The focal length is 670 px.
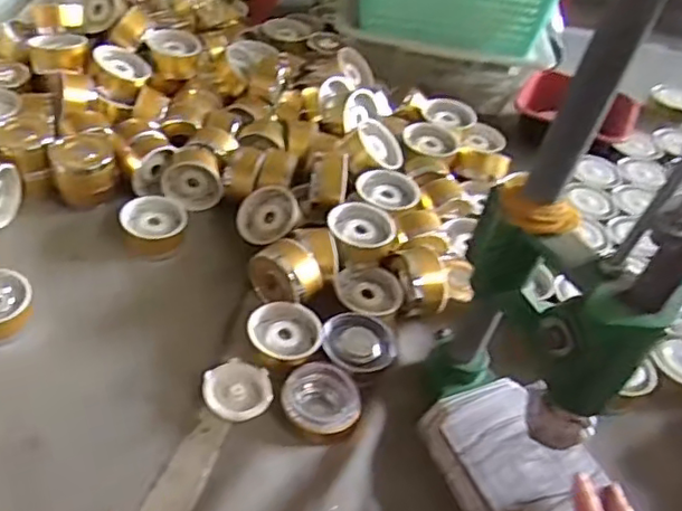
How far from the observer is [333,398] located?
60.7 cm

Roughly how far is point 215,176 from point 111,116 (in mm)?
165

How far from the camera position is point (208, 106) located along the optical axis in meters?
0.831

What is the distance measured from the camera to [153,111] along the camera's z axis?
0.815m

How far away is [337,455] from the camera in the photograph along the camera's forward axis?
0.567m

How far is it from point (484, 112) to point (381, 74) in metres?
0.165

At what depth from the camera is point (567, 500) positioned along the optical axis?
536 mm

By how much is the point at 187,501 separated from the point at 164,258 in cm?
28.7

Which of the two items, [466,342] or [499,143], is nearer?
[466,342]

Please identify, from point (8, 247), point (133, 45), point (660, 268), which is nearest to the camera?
point (660, 268)

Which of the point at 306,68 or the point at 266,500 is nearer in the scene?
the point at 266,500

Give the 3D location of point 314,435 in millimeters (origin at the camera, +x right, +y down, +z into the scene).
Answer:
(-24, 158, 578)

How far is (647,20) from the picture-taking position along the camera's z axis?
0.406 metres

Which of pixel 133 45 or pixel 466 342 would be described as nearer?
pixel 466 342

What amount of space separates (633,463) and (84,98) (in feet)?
2.232

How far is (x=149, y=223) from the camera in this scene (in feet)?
2.340

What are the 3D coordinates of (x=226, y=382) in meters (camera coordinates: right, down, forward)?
(-0.106, 0.117, 0.599)

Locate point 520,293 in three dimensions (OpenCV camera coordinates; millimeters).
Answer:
(138, 30, 542)

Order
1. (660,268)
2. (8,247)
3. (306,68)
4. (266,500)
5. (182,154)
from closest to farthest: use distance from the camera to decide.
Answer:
1. (660,268)
2. (266,500)
3. (8,247)
4. (182,154)
5. (306,68)

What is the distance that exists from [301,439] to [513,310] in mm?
211

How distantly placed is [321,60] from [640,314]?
652 mm

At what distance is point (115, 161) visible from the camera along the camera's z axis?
73.6 centimetres

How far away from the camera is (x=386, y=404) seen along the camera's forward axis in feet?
2.042
